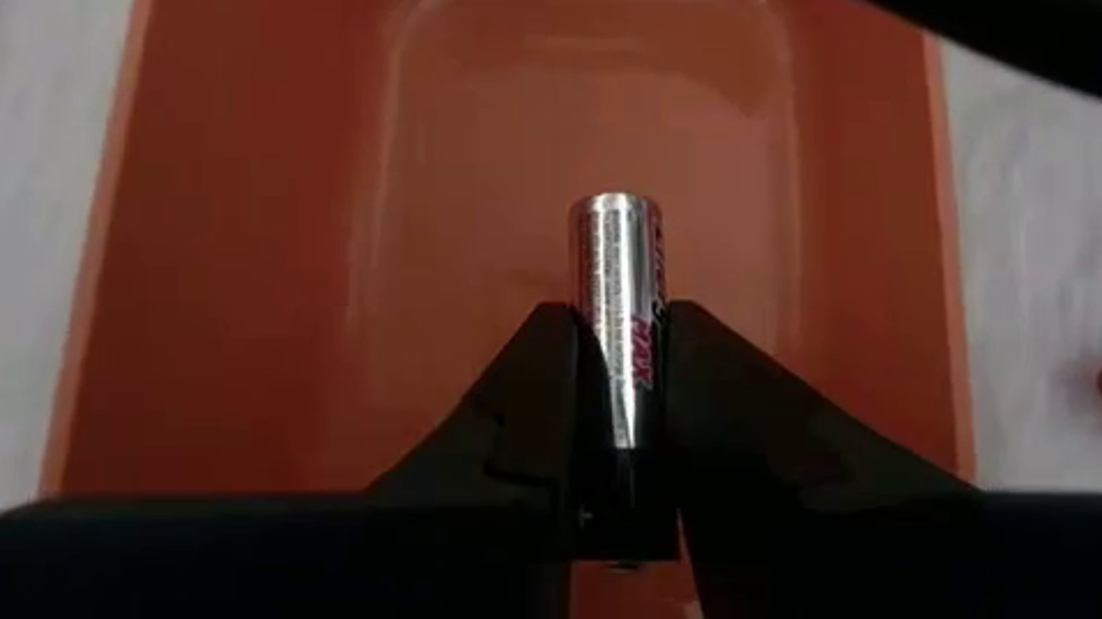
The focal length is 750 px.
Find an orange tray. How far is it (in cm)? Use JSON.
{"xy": [270, 136], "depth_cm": 11.0}
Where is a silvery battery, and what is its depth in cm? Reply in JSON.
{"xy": [620, 261], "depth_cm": 9.7}
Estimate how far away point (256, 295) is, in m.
0.106
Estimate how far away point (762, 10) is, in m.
0.142
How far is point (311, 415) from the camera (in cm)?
12.3
